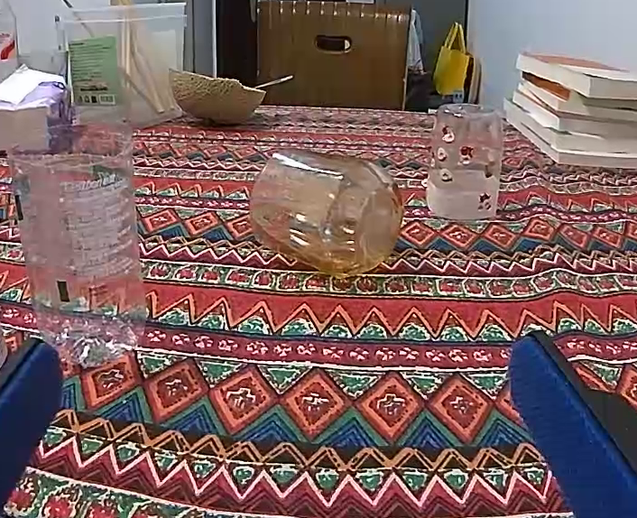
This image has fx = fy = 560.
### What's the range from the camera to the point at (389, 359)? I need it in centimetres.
30.6

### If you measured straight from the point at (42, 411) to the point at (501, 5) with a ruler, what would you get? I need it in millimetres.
2594

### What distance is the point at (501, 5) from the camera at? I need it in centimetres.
224.2

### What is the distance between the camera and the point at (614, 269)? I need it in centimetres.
39.8

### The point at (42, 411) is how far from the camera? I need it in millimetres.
102

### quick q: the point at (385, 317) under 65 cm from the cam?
Yes

